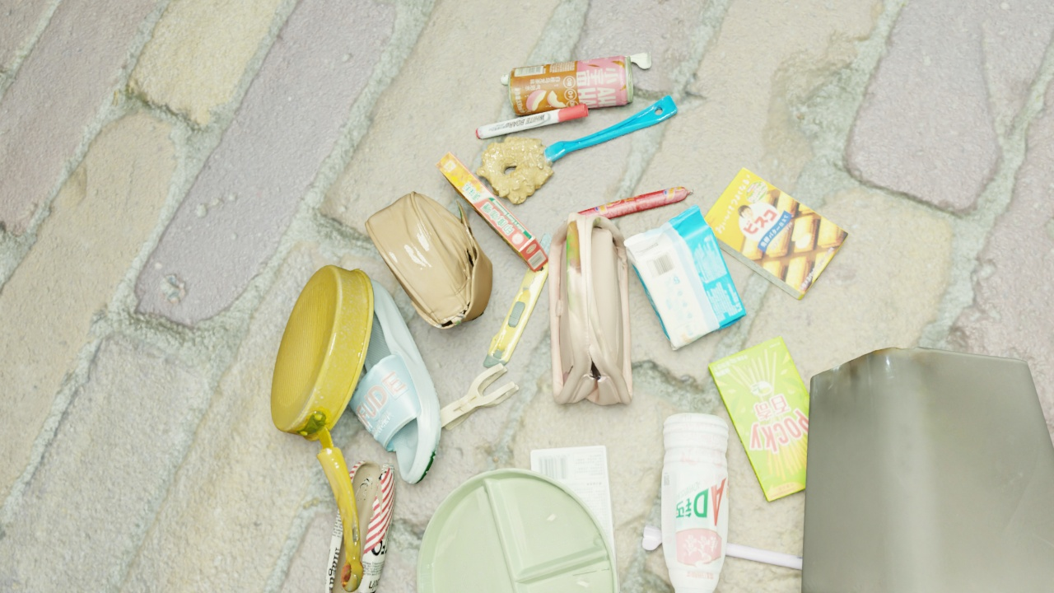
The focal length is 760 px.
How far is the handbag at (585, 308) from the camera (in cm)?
76.4
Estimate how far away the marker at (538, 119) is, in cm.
92.2
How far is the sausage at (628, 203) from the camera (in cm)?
89.3
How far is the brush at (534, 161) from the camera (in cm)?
91.5
